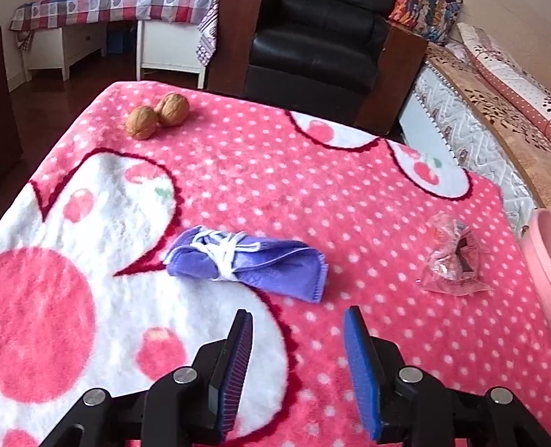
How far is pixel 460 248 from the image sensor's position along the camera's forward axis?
0.785ft

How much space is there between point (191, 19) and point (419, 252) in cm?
137.9

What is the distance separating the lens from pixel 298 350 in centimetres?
17.5

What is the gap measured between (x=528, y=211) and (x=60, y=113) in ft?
5.756

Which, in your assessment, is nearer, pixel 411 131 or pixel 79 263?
pixel 79 263

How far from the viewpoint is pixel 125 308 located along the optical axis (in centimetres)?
16.9

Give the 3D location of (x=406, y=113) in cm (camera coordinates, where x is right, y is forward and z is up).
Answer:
(59.3, 127.7, 51.2)

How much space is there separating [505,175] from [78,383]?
84.2cm

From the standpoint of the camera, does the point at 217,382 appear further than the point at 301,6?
No

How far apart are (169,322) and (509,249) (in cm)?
33.6

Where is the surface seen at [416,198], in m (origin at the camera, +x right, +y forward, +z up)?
(0.145, 0.301, 0.027)

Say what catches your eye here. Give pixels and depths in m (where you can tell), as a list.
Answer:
- white string [220, 252]
- crumpled clear plastic wrapper [453, 260]
- rolled purple cloth [248, 260]: 0.184 m
- pink polka-dot blanket [347, 409]: 0.153 m

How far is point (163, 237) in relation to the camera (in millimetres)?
209

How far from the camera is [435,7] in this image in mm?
1223

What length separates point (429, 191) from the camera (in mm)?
314

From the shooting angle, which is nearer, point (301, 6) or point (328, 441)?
point (328, 441)

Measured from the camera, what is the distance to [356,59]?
1.180 m

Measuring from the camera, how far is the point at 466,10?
1251 mm
